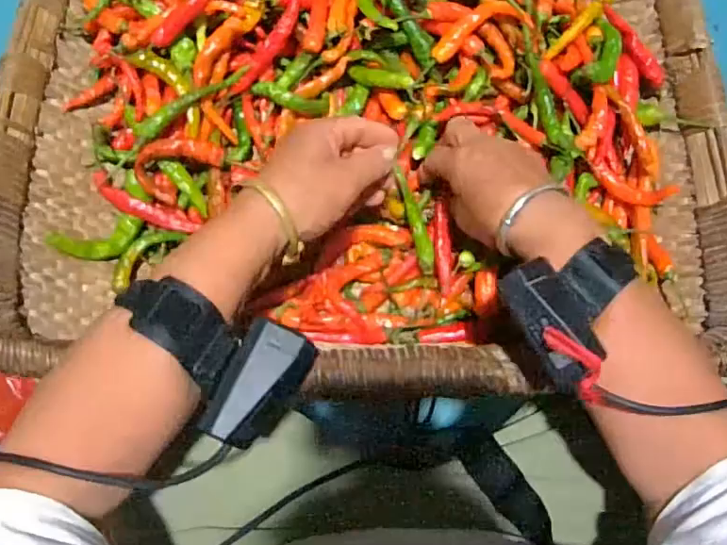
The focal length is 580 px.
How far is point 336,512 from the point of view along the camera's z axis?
0.381 m

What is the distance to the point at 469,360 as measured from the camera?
35.3 cm

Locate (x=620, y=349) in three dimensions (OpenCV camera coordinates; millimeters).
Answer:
(139, 47, 297)

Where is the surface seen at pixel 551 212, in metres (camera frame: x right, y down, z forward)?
(0.114, -0.033, 0.339)

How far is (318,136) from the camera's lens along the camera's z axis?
1.088ft

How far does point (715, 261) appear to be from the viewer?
0.385 m

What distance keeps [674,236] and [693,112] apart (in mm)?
102

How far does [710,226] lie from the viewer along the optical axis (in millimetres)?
386

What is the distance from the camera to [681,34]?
1.342ft

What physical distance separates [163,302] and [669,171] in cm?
39.3

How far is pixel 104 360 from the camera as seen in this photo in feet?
0.873

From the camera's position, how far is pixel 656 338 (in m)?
0.302

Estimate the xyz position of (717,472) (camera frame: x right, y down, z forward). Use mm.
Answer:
(191, 121, 266)

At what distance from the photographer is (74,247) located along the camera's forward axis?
0.393 m
